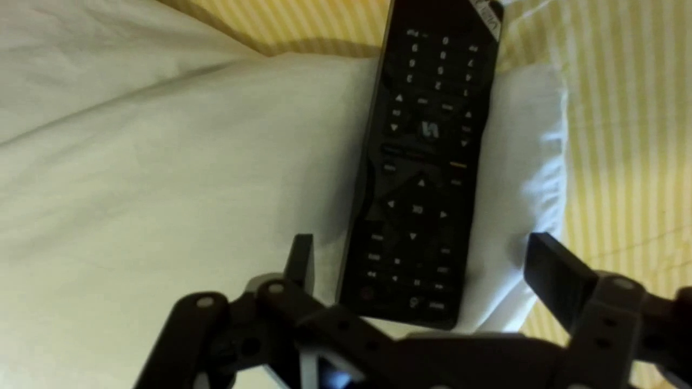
lens-to-pixel <201, 61> distance: 19.8cm
lens-to-pixel <65, 63> distance: 17.8cm
lens-to-pixel <609, 98> distance: 20.9cm
